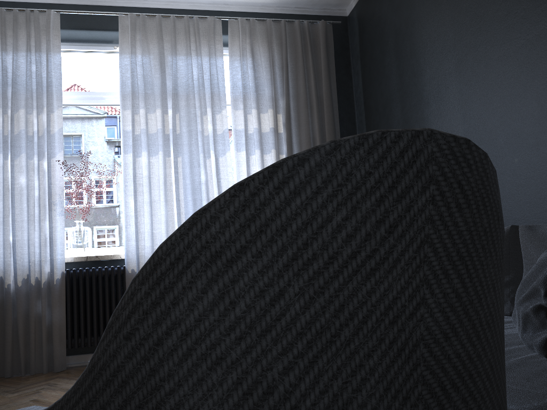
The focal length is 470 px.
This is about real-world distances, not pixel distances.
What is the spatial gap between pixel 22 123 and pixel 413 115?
9.56 feet

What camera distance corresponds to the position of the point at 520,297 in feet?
4.85

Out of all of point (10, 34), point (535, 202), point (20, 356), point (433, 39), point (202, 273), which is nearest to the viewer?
point (202, 273)

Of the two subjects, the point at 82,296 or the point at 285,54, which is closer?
the point at 82,296

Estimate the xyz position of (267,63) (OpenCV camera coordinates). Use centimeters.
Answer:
(-5, -128, 407)

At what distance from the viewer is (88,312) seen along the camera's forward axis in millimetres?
3577

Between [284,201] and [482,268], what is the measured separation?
21 cm

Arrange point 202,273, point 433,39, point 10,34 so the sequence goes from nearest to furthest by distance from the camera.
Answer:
point 202,273 < point 433,39 < point 10,34

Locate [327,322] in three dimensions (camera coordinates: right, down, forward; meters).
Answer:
(0.04, 0.08, 0.36)

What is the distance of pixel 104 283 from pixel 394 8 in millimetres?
3075

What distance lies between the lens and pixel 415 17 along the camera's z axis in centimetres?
325

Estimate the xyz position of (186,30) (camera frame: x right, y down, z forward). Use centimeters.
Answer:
(-72, -151, 391)

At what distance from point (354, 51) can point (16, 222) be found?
3.18 metres

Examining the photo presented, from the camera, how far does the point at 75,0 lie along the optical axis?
395cm

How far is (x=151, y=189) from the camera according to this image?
146 inches

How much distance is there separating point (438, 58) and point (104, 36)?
2774 millimetres

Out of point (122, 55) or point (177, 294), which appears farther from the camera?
point (122, 55)

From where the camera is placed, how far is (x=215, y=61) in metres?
3.93

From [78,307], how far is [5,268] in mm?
585

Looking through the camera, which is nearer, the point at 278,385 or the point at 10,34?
the point at 278,385

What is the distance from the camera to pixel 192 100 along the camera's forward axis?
3.84 m

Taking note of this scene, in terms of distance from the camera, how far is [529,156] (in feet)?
7.47

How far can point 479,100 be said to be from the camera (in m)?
2.63
